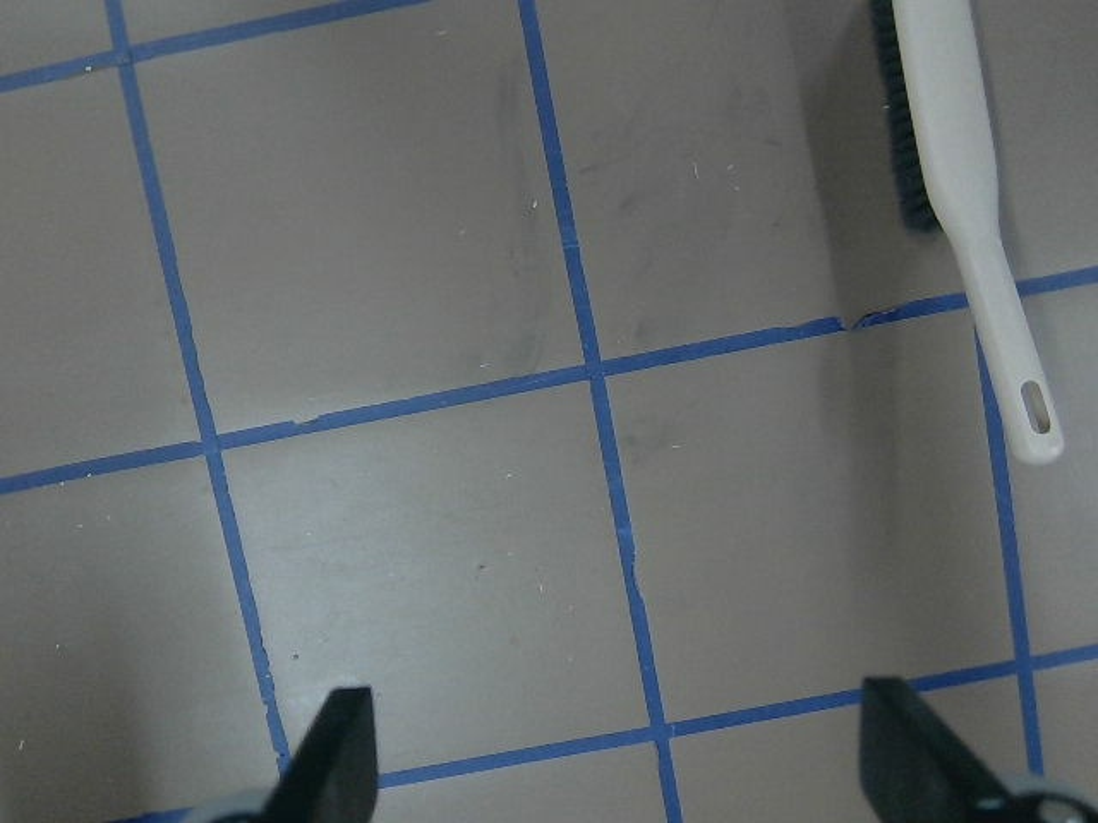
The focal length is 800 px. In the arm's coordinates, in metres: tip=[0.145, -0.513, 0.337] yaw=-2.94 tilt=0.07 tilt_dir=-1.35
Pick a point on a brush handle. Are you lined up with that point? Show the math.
Brush handle: at (1031, 424)
Spot straight below the gripper: (578, 485)
Error right in the image ~ 0.232 m
Error up in the image ~ 0.036 m
Image right, in the arm's axes = (cos(yaw), sin(yaw)) = (cos(-2.94), sin(-2.94)) = (-0.980, -0.200)
Image up, in the arm's axes = (-sin(yaw), cos(yaw)) = (0.200, -0.980)
Move = error right * image right + error up * image up = 0.232 * (-0.980, -0.200) + 0.036 * (0.200, -0.980) = (-0.220, -0.082) m
New position = tip + move = (0.145, -0.513) + (-0.220, -0.082) = (-0.075, -0.595) m
Length of the move = sqrt((-0.220)**2 + (-0.082)**2) = 0.235 m
Lined up (within 0.02 m)? 0.235 >= 0.02, so no
